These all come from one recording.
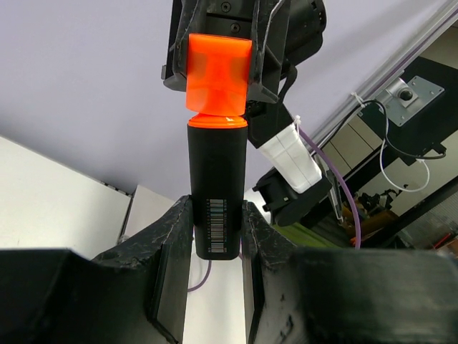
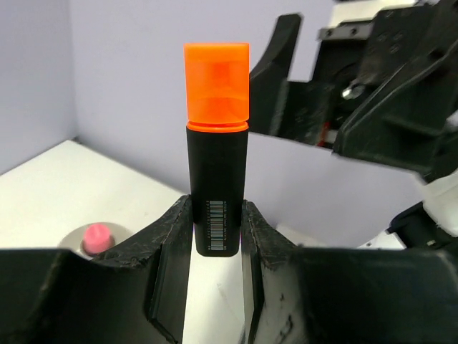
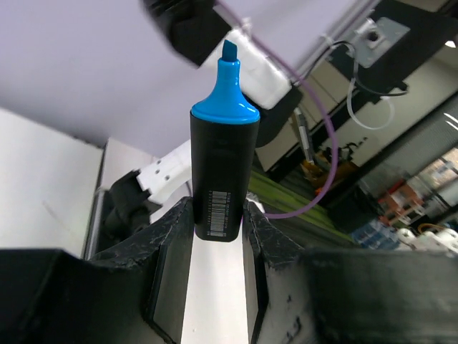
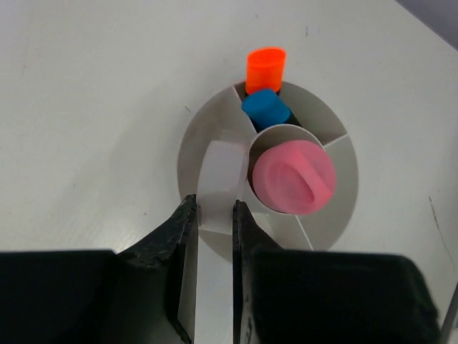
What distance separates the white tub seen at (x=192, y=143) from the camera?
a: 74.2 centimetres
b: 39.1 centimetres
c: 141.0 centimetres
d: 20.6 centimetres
d
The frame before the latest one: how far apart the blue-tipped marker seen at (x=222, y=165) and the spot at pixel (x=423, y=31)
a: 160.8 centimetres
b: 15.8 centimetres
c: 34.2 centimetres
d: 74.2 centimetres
d
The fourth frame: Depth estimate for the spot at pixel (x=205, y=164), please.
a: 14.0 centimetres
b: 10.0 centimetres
a
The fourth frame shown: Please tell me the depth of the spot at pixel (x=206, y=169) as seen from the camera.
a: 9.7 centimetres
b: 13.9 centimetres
b
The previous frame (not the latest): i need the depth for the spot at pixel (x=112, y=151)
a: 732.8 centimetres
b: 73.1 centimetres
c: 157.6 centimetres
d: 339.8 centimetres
b
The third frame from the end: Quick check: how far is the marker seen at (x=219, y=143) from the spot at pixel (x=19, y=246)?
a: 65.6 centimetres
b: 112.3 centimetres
a
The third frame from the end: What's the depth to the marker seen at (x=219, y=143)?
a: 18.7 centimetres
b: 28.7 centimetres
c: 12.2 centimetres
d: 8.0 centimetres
c
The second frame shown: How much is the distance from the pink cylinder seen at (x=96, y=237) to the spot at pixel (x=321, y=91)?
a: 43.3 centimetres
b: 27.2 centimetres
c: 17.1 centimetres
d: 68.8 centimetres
a
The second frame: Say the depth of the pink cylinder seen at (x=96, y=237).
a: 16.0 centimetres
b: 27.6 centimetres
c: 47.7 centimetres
c
